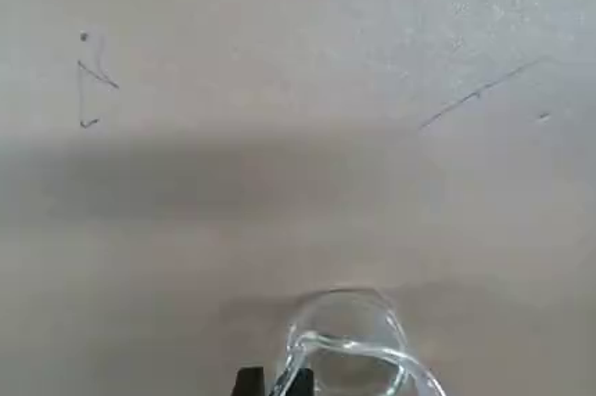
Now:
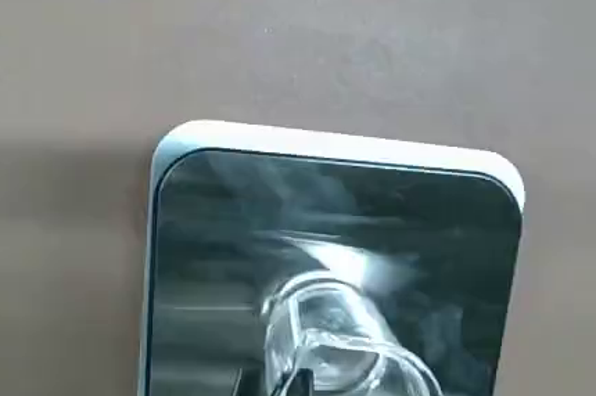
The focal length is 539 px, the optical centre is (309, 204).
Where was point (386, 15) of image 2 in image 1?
out of view
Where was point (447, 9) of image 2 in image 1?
out of view
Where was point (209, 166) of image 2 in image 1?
out of view
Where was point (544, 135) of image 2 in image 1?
out of view
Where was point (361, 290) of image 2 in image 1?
out of view
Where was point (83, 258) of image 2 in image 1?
out of view
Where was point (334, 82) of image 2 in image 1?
out of view
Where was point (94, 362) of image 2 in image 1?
out of view
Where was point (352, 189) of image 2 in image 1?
out of view
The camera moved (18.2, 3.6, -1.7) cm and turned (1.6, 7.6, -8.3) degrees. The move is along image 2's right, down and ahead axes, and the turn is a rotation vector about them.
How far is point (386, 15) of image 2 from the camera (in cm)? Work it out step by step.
Match in image 1: out of view, so can't triangulate
Depth by eye ≈ 21.5 cm
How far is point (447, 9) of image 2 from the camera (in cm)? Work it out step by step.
Match in image 1: out of view, so can't triangulate
Depth by eye ≈ 21.6 cm
